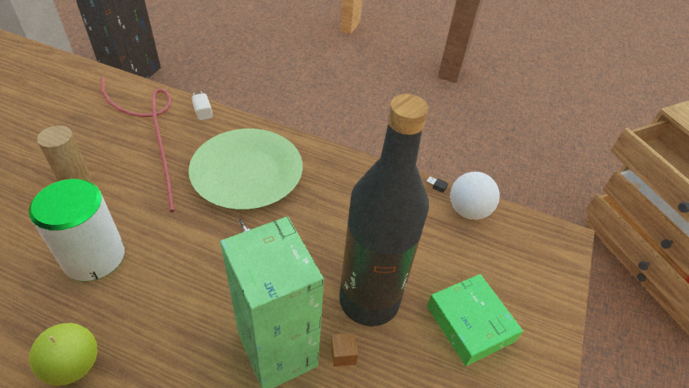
Input: Checking: how far is the cube located at (344, 349) from the spot at (408, 326) (inches)? Answer in JSON.
Output: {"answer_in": 3.7}
Input: Taking depth into account, what's the distance between the spot at (256, 298) and the spot at (88, 262) (inches)? Answer in JSON.
Output: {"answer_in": 11.2}
Input: camera to the cube located at (344, 349) distance pls
Give it in inches. Answer in JSON.
Output: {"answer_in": 21.8}
Input: Depth reading at the ball located at (474, 195) (inches)? Answer in JSON.
Output: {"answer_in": 26.6}
Input: From this vantage point, how far off is the box located at (474, 319) (inches)? Answer in JSON.
Output: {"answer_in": 23.0}
Input: What distance separates the can located at (78, 229) from the camera (inches)? Answer in JSON.
Output: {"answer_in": 21.5}
Input: What's the distance from my viewpoint to the spot at (256, 298) (inches)? Answer in JSON.
Output: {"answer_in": 16.2}
